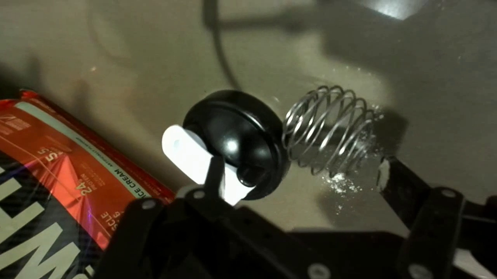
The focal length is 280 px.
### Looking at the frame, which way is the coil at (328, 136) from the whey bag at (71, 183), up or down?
up

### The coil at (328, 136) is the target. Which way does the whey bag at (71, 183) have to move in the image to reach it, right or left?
right

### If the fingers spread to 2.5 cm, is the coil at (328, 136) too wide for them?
Yep

